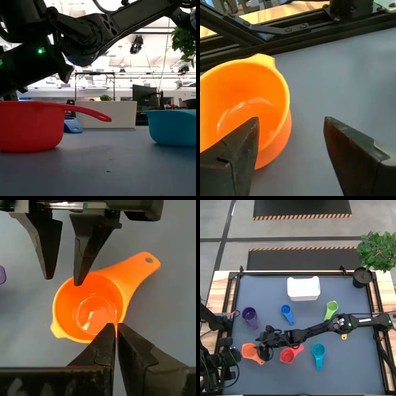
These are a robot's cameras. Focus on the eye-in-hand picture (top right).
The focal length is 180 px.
Question: Camera-to-surface at column 289, row 160 range?
Answer: ~14.5 centimetres

Question: does the surface at column 337, row 101 sit closer to the lens than the orange cup at column 234, row 122 does
Answer: no

Question: is the surface at column 232, row 100 more distant from the lens than the surface at column 357, row 4
Answer: no

Question: Of the surface at column 320, row 176 and the surface at column 221, row 46, which sits deeper in the scene?
Answer: the surface at column 221, row 46

Question: If you stretched a string from the orange cup at column 234, row 122 straight to the surface at column 357, row 4, how long would it be?
Answer: ~19.8 centimetres

